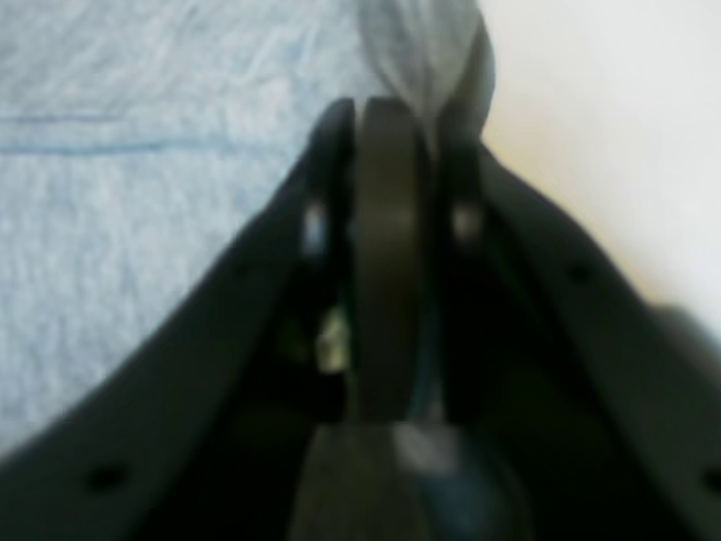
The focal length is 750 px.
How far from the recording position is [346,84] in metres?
0.112

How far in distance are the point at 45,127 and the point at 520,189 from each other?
79mm

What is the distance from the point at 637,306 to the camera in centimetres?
7.6

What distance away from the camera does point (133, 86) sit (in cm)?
12.0

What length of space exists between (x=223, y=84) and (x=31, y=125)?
0.109 ft

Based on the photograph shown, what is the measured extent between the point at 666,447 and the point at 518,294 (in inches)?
0.99

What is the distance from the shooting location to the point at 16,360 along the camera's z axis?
12.5cm

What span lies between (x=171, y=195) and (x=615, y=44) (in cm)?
7.2

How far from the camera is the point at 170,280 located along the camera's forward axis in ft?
0.391

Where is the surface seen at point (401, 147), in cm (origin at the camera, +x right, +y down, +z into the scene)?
(0.5, -1.6, 9.3)

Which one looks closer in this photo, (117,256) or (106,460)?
(106,460)

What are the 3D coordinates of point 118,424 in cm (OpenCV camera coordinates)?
(-2.0, 1.3, 6.6)

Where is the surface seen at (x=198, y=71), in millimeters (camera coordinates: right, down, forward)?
(-25, -32, 118)

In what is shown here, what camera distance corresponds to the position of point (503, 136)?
108mm

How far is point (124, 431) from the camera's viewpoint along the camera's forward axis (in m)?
0.065

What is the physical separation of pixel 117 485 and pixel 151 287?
0.208 ft

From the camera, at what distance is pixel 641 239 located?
10.3 centimetres

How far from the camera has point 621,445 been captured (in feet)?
0.201

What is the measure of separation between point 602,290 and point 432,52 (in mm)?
47

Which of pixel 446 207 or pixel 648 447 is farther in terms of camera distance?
pixel 446 207

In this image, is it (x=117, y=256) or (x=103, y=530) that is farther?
(x=117, y=256)
